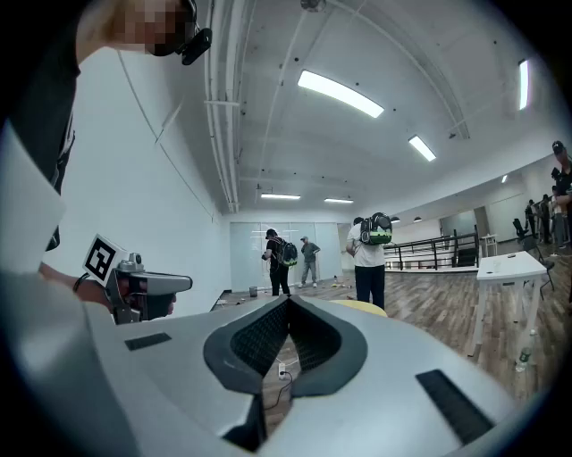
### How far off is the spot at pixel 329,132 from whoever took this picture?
Roughly 8.6 feet from the viewpoint.

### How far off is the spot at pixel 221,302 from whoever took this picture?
Roughly 9.5 feet from the viewpoint.

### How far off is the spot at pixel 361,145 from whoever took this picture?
Roughly 9.6 feet from the viewpoint.

